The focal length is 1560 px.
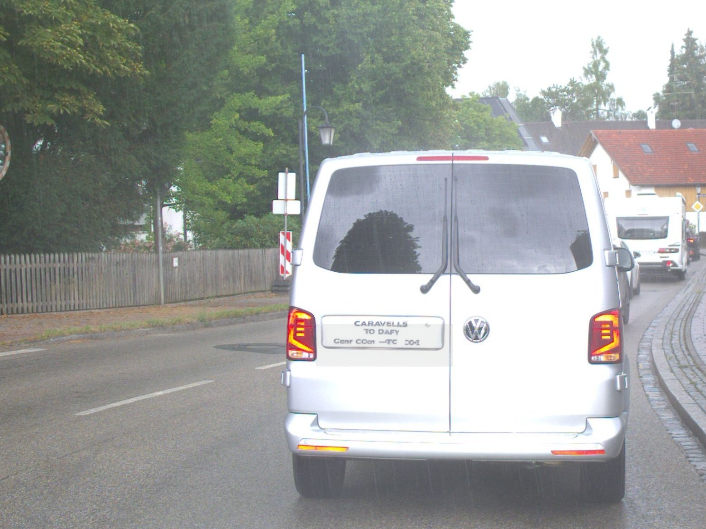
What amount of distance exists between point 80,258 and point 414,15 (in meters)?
21.3

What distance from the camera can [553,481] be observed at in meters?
7.78

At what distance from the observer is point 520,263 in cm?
783

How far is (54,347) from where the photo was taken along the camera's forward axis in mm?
19806

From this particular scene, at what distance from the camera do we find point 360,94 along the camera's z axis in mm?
44666

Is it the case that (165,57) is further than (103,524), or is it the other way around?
(165,57)

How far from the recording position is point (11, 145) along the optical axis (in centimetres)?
2531

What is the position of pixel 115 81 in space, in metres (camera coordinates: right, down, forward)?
(-4.01, -3.06, 26.22)

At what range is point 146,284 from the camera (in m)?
28.6

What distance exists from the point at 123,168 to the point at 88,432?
622 inches

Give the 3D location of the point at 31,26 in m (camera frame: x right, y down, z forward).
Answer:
(-4.82, -3.55, 23.34)

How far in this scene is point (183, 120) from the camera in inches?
1081

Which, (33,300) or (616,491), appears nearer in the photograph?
(616,491)

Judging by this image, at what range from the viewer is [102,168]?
26.9 m

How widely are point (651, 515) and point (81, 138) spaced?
67.3ft

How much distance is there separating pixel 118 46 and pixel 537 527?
57.0 feet

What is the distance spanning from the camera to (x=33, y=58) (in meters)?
24.1

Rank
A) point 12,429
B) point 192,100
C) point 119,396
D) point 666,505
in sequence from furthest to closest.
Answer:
point 192,100
point 119,396
point 12,429
point 666,505

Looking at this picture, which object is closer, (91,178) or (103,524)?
(103,524)

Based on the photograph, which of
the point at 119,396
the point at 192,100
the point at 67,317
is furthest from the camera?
the point at 192,100

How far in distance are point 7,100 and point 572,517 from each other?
19.0 meters

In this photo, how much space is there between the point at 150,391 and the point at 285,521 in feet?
24.5

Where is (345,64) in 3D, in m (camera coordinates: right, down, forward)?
(-0.23, -6.29, 49.30)
